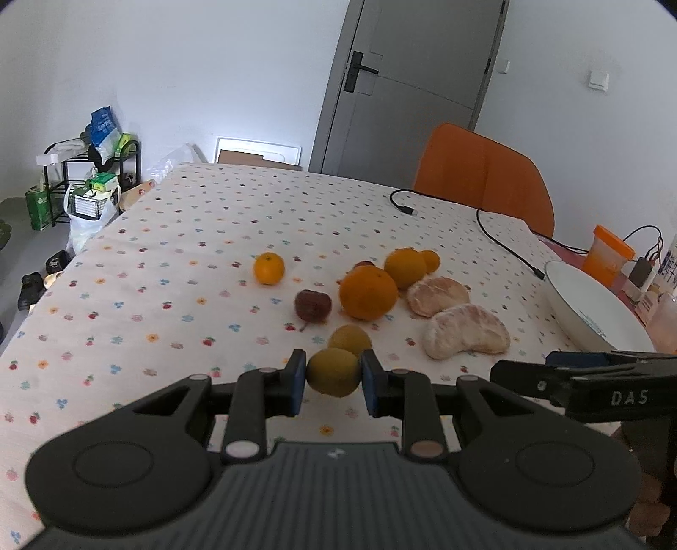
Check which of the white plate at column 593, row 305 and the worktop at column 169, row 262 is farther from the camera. The white plate
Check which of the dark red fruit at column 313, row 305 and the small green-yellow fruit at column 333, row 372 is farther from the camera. The dark red fruit
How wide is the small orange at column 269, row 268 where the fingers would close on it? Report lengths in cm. 2.6 cm
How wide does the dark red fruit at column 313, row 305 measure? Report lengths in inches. 1.0 in
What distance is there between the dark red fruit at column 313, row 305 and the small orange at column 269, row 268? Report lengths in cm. 5.0 cm
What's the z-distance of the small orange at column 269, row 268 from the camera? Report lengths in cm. 23.8 cm
